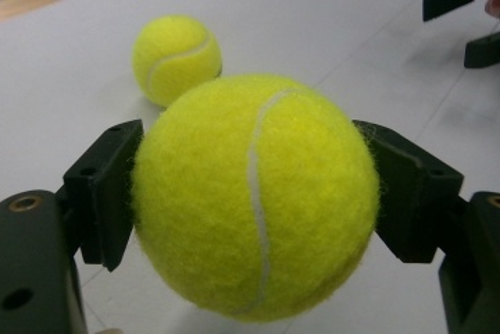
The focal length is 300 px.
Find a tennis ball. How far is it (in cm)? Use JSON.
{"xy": [256, 176], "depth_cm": 6.8}
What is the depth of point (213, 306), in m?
0.08
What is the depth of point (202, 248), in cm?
7.3
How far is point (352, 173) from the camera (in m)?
0.07
